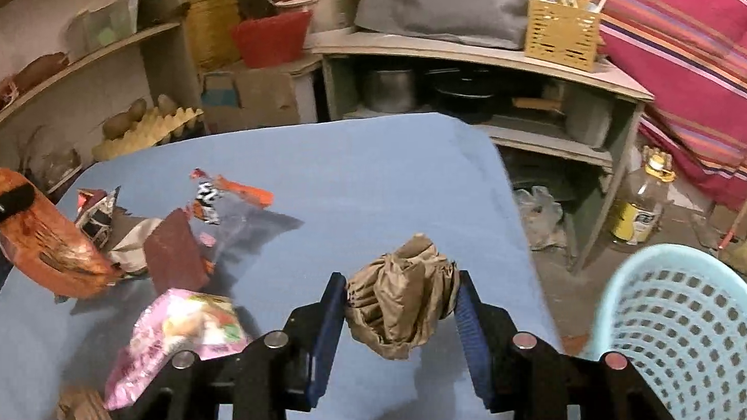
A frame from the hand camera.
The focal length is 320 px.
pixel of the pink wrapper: (180, 338)
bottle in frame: Yes
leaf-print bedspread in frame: No
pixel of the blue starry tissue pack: No blue starry tissue pack in this image
